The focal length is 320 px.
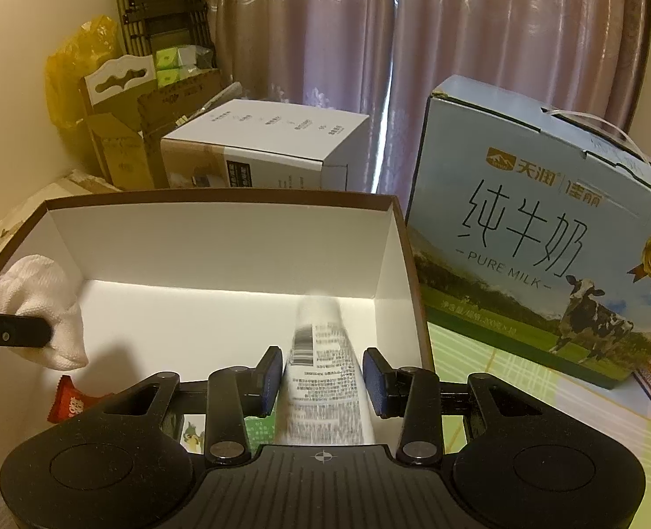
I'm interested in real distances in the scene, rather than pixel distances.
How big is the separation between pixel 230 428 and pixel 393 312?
0.180m

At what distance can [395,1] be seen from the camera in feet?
2.736

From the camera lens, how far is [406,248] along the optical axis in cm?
20.6

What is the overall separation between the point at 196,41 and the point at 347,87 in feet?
2.924

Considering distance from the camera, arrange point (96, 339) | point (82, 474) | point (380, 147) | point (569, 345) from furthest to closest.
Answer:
point (380, 147) → point (96, 339) → point (569, 345) → point (82, 474)

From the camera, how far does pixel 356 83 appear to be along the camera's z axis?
115.8 cm

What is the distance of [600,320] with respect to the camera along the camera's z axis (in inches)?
7.76

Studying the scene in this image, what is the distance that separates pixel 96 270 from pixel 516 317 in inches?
16.72

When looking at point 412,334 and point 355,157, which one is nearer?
point 412,334

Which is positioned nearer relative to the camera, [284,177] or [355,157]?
[284,177]

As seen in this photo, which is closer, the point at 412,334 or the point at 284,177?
the point at 412,334

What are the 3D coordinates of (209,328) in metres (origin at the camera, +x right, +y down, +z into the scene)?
(-0.106, 0.058, 0.284)

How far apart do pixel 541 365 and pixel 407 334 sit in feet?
0.619

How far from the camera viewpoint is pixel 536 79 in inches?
30.23

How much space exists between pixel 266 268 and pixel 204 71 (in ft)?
3.237

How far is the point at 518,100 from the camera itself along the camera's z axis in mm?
198

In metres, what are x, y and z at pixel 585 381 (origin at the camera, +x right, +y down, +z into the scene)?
(0.263, 0.115, 0.239)

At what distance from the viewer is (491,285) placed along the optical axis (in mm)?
238

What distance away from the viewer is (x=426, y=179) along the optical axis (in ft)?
0.699

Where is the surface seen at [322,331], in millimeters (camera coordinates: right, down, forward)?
(-1, 29, 139)

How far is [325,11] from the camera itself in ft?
3.289

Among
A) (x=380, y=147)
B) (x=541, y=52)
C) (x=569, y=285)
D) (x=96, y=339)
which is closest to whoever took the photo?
(x=569, y=285)

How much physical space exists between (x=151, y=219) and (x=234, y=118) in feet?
0.462
